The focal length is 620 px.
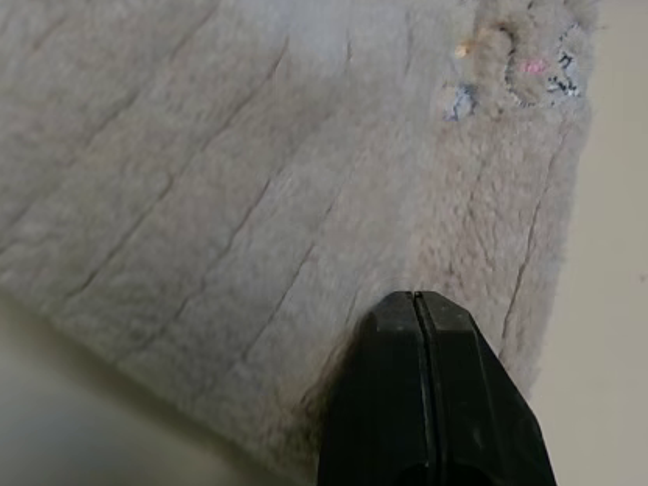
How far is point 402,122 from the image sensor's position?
13.3 centimetres

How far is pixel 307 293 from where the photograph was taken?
11.0 centimetres

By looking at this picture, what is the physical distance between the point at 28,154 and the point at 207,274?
34 millimetres

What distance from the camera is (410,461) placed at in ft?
0.240

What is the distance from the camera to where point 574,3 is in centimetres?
16.3

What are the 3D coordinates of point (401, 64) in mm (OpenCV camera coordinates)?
(17, -40, 138)

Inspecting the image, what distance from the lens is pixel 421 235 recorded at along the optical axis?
126mm

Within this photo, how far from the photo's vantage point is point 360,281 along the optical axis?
0.378 feet

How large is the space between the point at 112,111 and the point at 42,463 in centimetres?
6.4

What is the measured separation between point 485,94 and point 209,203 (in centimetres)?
7.6

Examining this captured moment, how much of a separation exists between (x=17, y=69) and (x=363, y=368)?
72mm

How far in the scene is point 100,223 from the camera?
100 mm

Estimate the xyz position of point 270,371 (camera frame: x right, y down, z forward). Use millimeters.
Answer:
(-9, 22, 105)

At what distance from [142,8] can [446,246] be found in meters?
0.073

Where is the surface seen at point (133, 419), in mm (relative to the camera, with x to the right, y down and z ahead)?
(-35, 33, 116)

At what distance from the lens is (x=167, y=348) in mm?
101

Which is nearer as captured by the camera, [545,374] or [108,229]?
[108,229]

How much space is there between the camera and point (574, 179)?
0.481 ft

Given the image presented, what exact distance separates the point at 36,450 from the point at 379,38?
107 mm
